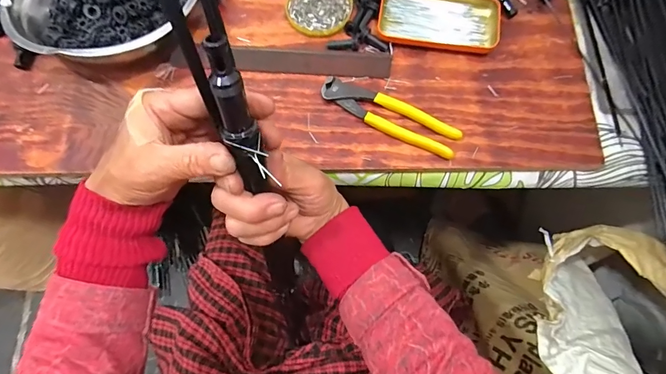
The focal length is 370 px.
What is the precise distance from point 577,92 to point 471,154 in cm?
15.6

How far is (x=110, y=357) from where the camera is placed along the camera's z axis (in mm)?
287

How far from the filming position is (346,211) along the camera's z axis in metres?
0.354

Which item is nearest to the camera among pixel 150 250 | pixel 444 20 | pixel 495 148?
pixel 150 250

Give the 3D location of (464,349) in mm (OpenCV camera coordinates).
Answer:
(105, 131, 303)

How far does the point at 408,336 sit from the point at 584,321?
0.338 meters

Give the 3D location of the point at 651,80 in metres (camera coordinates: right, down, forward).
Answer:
(0.383, -0.129, 0.453)

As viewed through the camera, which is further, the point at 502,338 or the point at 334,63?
the point at 502,338

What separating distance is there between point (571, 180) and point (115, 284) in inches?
19.08

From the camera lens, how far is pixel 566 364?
40.0cm

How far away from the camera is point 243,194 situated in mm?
264

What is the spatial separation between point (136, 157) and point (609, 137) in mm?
504

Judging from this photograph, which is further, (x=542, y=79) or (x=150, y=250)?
(x=542, y=79)

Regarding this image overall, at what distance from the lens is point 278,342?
0.534 meters

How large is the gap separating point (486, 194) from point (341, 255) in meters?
0.877

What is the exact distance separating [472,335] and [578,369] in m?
0.394

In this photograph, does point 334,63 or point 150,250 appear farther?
point 334,63

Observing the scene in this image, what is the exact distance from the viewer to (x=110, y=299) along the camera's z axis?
284 mm

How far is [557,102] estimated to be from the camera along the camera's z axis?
1.471 ft

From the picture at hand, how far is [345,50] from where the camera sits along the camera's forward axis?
46.1 centimetres

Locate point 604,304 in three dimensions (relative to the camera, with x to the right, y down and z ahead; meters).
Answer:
(0.383, 0.166, 0.532)

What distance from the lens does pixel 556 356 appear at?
1.356 feet

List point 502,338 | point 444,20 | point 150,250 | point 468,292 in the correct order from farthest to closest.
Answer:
point 468,292, point 502,338, point 444,20, point 150,250
